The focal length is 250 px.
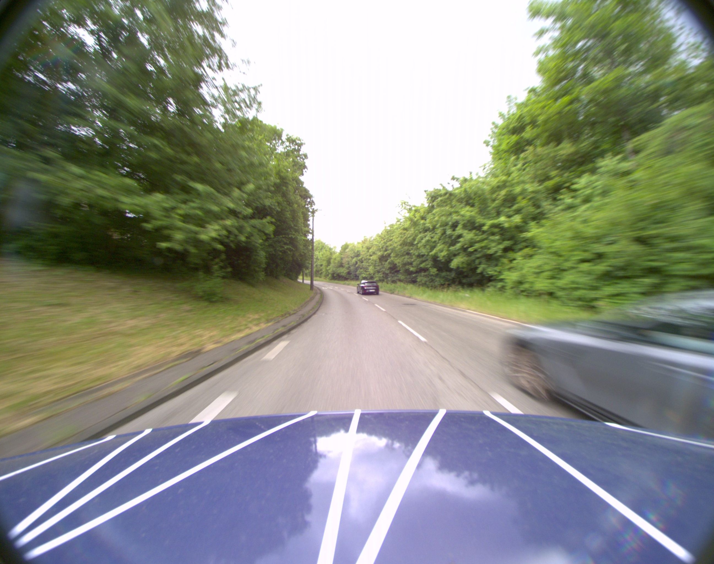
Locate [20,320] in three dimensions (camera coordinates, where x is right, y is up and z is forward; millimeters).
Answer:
(-6338, -680, 4707)

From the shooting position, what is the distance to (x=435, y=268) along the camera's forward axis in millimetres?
19556

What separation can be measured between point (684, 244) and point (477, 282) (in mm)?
11235

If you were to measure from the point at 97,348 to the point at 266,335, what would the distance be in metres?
3.36

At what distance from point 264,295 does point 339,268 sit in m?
48.1

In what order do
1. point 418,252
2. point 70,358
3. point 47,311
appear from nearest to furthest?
point 70,358 → point 47,311 → point 418,252

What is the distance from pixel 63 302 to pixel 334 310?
9.80 metres

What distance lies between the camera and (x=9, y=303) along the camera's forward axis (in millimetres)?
5090

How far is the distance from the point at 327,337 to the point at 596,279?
7.53 metres

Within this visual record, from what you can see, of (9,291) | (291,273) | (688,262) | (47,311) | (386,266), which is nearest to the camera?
(688,262)

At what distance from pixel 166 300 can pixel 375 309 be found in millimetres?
8901

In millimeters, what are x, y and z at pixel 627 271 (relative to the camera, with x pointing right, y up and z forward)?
(6174, 316, 5754)

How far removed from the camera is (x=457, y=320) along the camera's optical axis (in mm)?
9511

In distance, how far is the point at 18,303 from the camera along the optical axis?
5169mm

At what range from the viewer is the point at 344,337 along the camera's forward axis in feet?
24.4

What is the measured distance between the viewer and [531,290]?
932cm

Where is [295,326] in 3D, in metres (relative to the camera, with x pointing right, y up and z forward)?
(-2.16, -1.45, 8.68)

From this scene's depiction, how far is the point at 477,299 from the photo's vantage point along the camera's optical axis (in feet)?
37.1

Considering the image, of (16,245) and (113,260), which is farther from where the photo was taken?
(113,260)

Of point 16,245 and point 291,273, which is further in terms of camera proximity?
point 291,273

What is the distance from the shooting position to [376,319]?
33.9 ft

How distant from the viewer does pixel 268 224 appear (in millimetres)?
8827

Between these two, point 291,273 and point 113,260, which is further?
point 291,273
